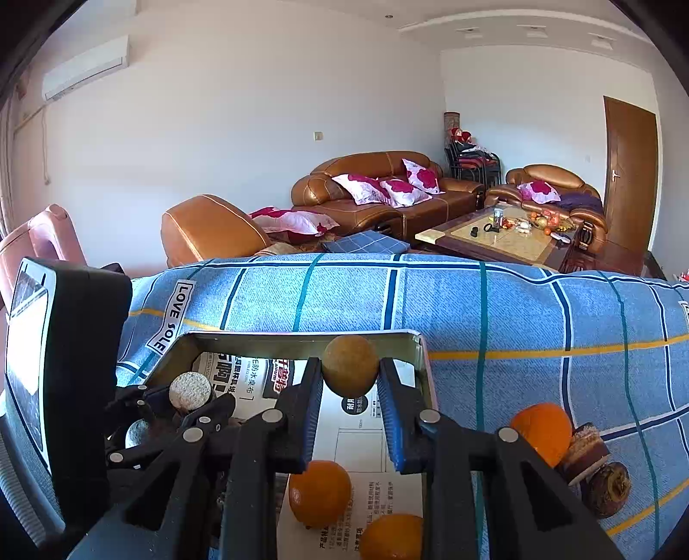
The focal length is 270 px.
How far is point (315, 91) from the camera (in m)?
2.01
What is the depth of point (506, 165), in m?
3.01
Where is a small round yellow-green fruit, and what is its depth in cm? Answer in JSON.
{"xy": [350, 358], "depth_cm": 11.0}
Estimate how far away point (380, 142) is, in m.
2.73
